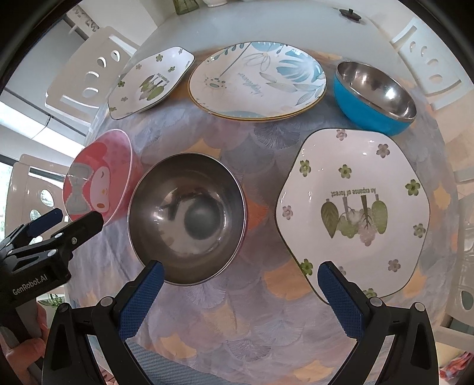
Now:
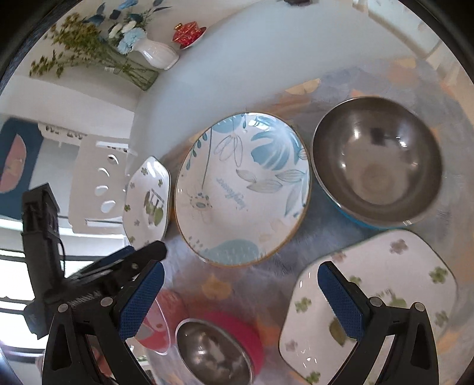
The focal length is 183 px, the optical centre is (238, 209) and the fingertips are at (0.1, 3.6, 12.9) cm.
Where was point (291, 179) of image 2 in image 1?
[306, 89]
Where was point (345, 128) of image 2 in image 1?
[358, 72]
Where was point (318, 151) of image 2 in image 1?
[339, 70]
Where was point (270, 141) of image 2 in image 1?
[295, 67]
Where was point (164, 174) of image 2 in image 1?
[182, 61]
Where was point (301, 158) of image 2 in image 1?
[319, 78]
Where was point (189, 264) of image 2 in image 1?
[175, 131]
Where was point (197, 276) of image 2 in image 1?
[179, 143]
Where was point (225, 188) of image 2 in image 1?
[245, 79]
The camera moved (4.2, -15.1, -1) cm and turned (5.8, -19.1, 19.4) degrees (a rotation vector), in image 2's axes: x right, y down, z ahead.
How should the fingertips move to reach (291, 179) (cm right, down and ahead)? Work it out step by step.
Same point in image 1: (306, 89)
Lens distortion: too large to triangulate
Estimated depth ≈ 19.9 cm
Right of the camera ≈ 6.0 cm
Down from the camera ≈ -3.4 cm
From the fingertips = (right, down, depth) − fingertips = (6.0, -3.4, 19.9) − (0.1, 3.6, 12.9) = (5.9, -7.0, 7.0) cm
Is that point where the fingertips would close? no
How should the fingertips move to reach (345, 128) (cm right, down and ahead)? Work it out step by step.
Same point in image 1: (358, 72)
Lens distortion: too large to triangulate
Estimated depth ≈ 14.5 cm
Right of the camera ≈ 10.6 cm
Down from the camera ≈ -8.1 cm
From the fingertips = (right, down, depth) − fingertips = (10.6, -8.1, 14.5) − (0.1, 3.6, 12.9) = (10.5, -11.7, 1.6) cm
Is that point where the fingertips would close? no
